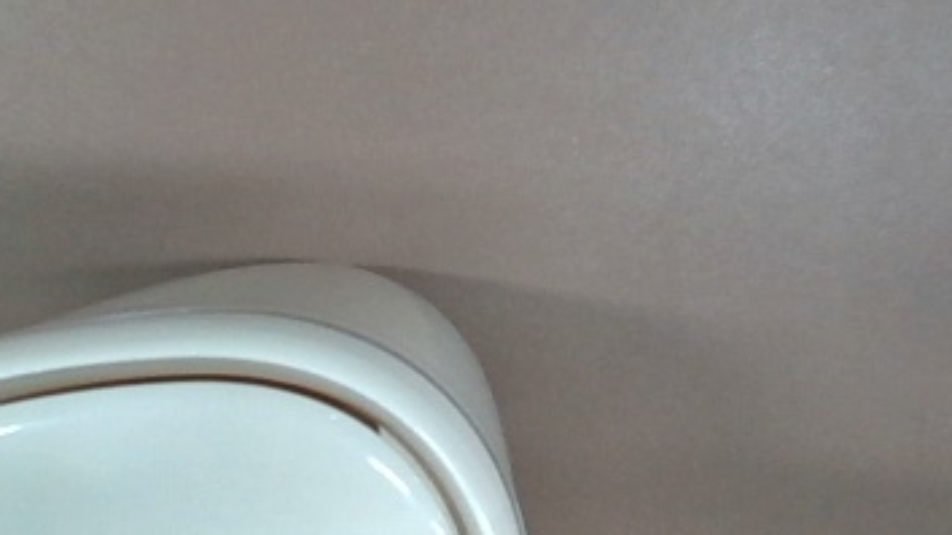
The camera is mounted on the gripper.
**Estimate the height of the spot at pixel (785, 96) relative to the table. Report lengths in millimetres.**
0

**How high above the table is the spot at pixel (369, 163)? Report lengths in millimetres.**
0

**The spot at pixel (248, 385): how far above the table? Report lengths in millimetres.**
133

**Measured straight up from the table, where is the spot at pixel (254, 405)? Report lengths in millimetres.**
133

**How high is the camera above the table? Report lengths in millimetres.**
286

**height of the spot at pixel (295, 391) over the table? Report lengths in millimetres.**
131

